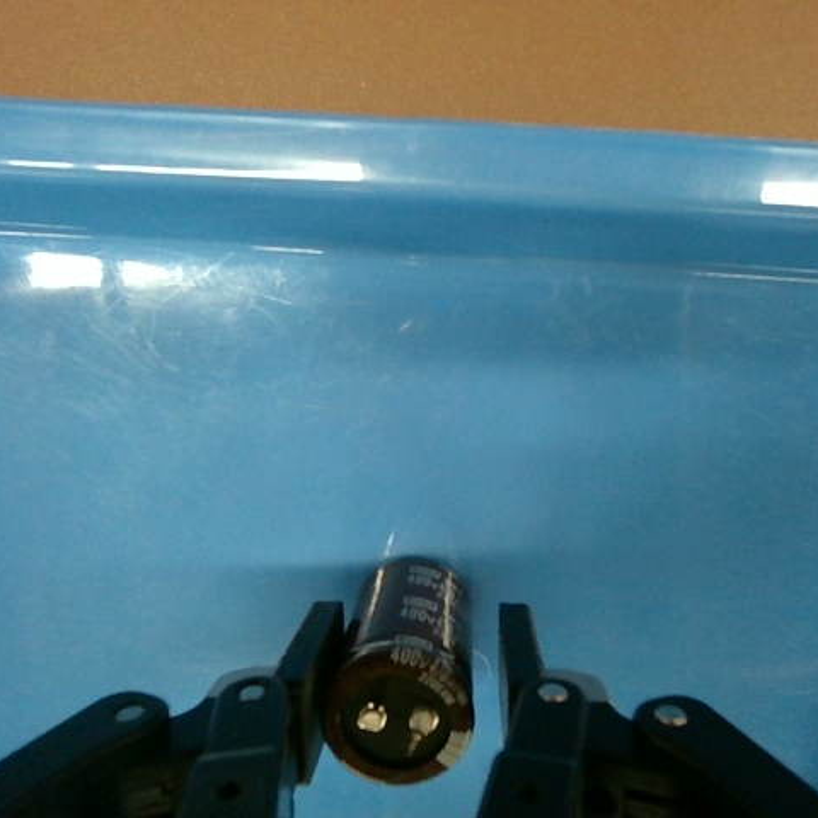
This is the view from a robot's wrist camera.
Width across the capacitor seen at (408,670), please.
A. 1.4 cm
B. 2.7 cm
B
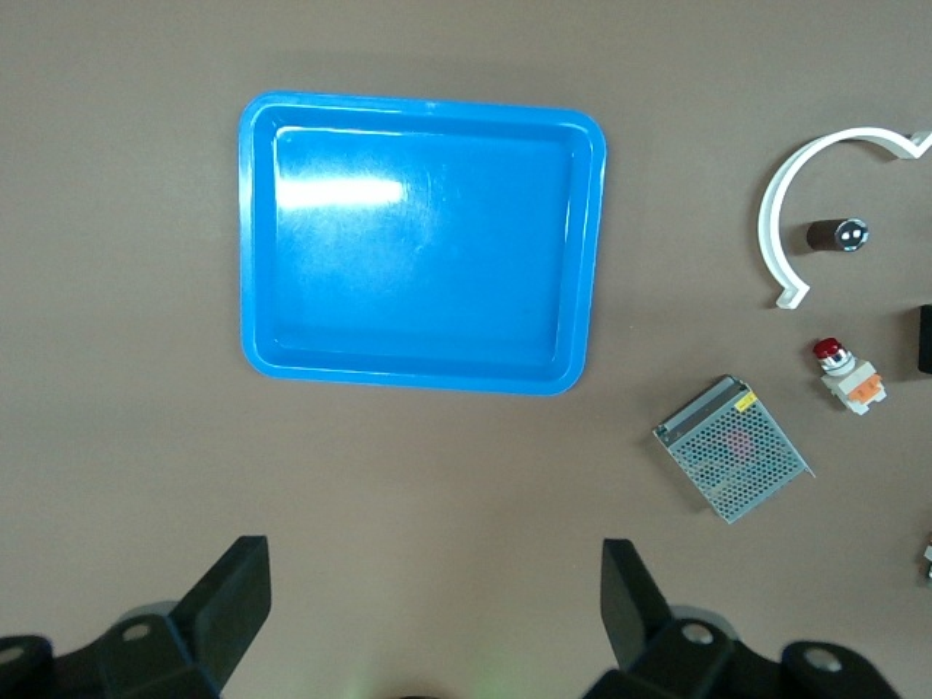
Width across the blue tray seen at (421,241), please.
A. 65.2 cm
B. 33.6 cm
B
